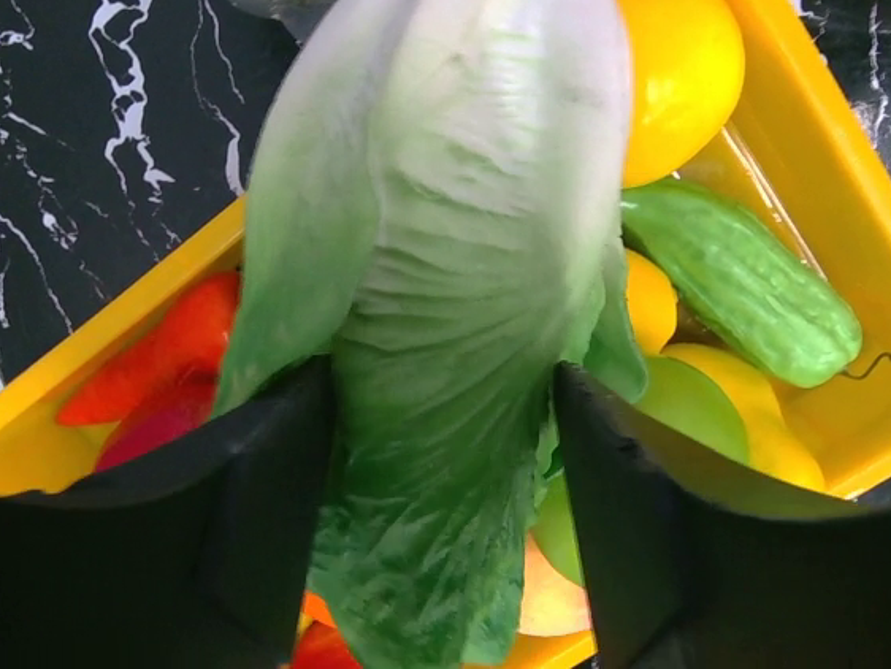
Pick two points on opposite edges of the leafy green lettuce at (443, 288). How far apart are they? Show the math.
True size: about 8.7 cm
Endpoints: (245, 258), (627, 316)
Apparent size = sqrt((627 - 245)^2 + (316 - 258)^2) = 386 px
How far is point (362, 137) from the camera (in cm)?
11.5
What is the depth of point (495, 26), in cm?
11.6
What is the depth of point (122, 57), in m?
0.273
